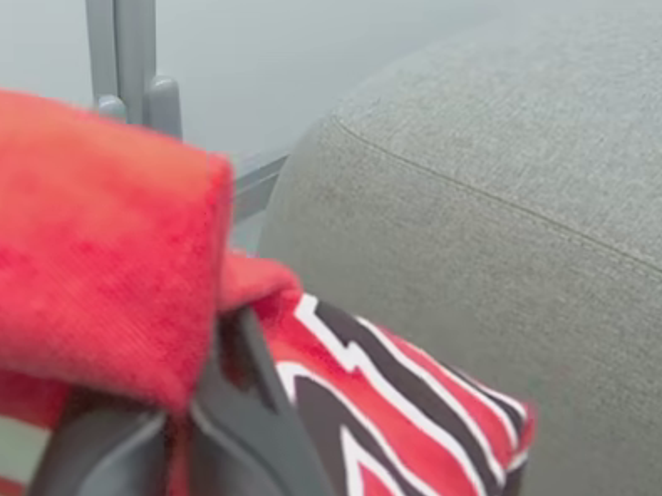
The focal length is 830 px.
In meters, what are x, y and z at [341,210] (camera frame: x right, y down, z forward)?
(0.005, -0.023, 0.510)

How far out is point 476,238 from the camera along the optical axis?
460 millimetres

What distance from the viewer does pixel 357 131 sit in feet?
1.71

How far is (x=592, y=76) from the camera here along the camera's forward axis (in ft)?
1.72

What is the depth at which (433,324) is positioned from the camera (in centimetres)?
47.3

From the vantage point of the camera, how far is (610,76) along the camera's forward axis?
0.53m

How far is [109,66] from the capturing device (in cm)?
72.5

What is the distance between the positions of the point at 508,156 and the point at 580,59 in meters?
0.11

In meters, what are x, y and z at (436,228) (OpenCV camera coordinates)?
(0.056, -0.010, 0.472)

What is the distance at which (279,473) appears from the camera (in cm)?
7.4

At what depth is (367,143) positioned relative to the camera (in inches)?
20.17

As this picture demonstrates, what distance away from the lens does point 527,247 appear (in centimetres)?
44.6

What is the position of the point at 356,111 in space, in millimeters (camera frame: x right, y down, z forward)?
(15, -87, 537)

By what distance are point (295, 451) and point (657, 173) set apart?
41.3 centimetres

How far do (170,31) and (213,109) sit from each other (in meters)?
0.12
